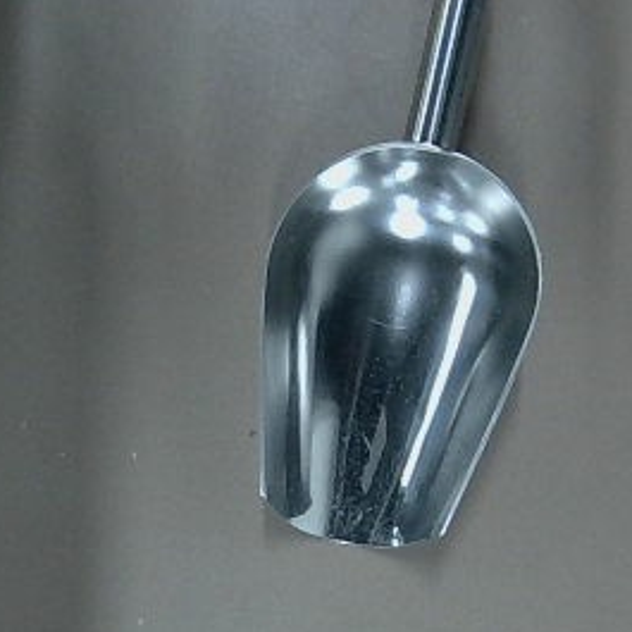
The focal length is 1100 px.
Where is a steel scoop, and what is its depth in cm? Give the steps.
Pixel: (394, 373)
Endpoints: (294, 202), (523, 208)
Span in the image = √((523 − 294)² + (208 − 202)²) = 229 px
Actual span ≈ 8.1 cm
Depth = focal length × actual span / span in the image = 1100 × 8.1 / 229 = 38.9 cm
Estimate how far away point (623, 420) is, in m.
0.431
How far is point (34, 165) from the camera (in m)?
0.425
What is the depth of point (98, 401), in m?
0.424
